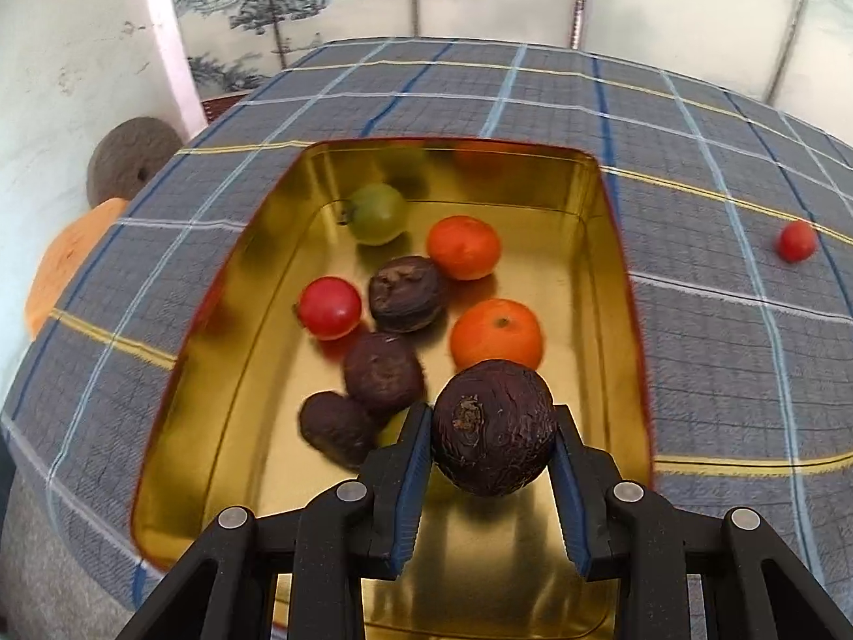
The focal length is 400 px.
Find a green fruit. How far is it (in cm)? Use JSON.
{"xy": [376, 213], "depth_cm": 20.6}
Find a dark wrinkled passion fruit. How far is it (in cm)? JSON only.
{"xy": [493, 435], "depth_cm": 9.8}
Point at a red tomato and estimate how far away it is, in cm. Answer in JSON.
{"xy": [330, 307], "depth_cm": 17.1}
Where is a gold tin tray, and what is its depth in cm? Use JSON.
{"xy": [179, 424], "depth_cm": 12.0}
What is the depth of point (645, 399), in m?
0.124
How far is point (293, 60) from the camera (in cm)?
103.7
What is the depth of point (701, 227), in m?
0.253
